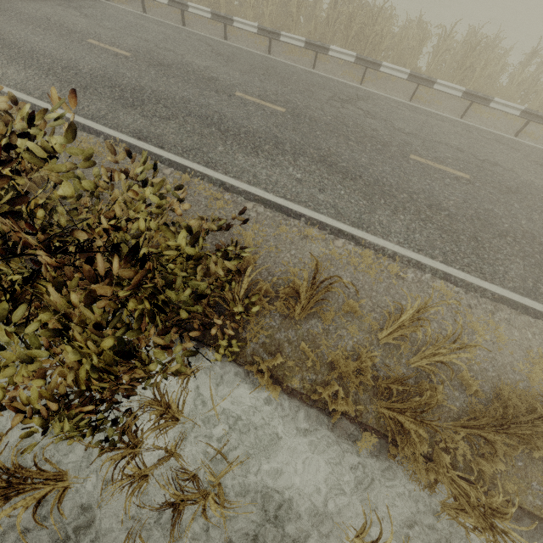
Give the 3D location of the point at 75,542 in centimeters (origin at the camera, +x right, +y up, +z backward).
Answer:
(-261, -362, -362)

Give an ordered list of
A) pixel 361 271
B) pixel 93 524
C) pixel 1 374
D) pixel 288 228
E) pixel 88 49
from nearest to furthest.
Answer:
pixel 1 374
pixel 93 524
pixel 361 271
pixel 288 228
pixel 88 49

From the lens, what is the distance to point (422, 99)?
1057 cm

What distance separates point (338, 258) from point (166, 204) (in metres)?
3.74

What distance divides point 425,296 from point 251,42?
12691 mm

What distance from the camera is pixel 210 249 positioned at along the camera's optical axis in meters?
5.87

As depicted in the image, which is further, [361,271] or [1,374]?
[361,271]

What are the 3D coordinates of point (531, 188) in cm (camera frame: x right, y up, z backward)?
(760, 242, -793)

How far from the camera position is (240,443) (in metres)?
4.46

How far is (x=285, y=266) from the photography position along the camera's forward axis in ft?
19.2

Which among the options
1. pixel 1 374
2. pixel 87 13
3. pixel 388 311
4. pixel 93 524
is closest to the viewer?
pixel 1 374

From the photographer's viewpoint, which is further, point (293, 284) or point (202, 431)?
point (293, 284)

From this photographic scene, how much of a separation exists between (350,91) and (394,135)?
2.88 m

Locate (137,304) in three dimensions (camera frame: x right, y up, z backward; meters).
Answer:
(-1.23, -0.30, -2.49)

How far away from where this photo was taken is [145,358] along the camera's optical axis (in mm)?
3973

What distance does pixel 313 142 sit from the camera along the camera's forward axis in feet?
26.0

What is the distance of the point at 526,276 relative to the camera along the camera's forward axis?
20.5ft

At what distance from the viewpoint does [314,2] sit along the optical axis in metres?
12.3

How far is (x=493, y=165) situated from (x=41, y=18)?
1660cm

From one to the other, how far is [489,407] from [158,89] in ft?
37.2

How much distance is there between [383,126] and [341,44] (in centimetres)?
524

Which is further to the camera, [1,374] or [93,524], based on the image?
[93,524]

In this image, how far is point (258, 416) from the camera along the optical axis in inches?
185
